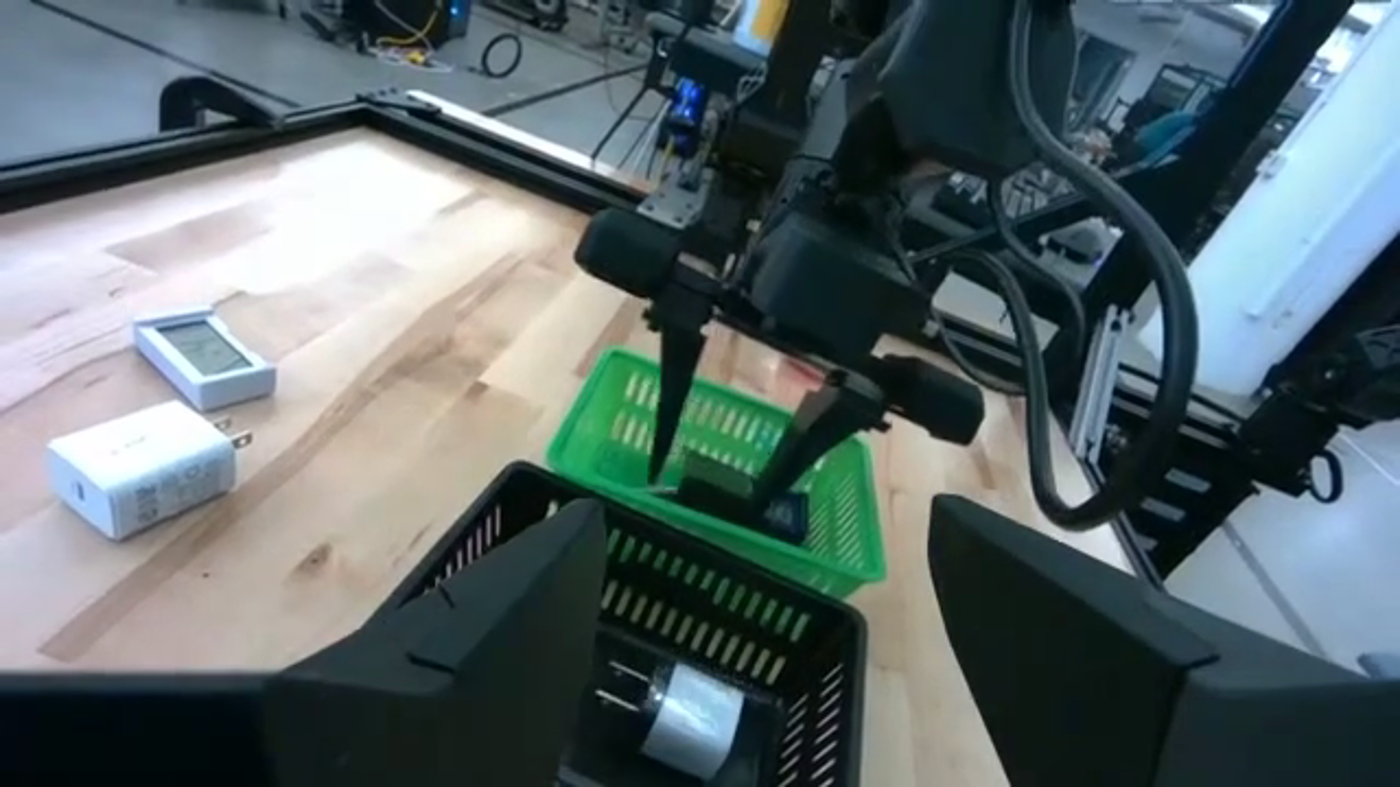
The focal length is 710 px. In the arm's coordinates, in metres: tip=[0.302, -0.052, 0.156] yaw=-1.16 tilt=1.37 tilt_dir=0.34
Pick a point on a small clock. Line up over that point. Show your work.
Small clock: pixel (211, 368)
Going straight down, the gripper lands: below the picture
Gap right in the picture ≈ -0.198 m
Gap up in the picture ≈ 0.200 m
Picture right, in the arm's axes = (cos(yaw), sin(yaw)) = (cos(-1.16), sin(-1.16)) = (0.399, -0.917)
Picture up, in the arm's axes = (-sin(yaw), cos(yaw)) = (0.917, 0.399)
Move = gap right × picture right + gap up × picture up = -0.198 × (0.399, -0.917) + 0.200 × (0.917, 0.399) = (0.104, 0.261) m
Goal = tip + move = (0.302, -0.052) + (0.104, 0.261) = (0.406, 0.209) m
Distance to move = √(0.104² + 0.261²) = 0.281 m
Lined up before the move (within 0.02 m)? 0.281 ≥ 0.02, so no
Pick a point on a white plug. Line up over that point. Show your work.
White plug: pixel (143, 466)
Going straight down, the gripper lands: below the picture
Gap right in the picture ≈ -0.174 m
Gap up in the picture ≈ 0.118 m
Picture right, in the arm's axes = (cos(yaw), sin(yaw)) = (cos(-1.16), sin(-1.16)) = (0.399, -0.917)
Picture up, in the arm's axes = (-sin(yaw), cos(yaw)) = (0.917, 0.399)
Move = gap right × picture right + gap up × picture up = -0.174 × (0.399, -0.917) + 0.118 × (0.917, 0.399) = (0.039, 0.207) m
Goal = tip + move = (0.302, -0.052) + (0.039, 0.207) = (0.341, 0.155) m
Distance to move = √(0.039² + 0.207²) = 0.211 m
Lined up before the move (within 0.02 m)? 0.211 ≥ 0.02, so no
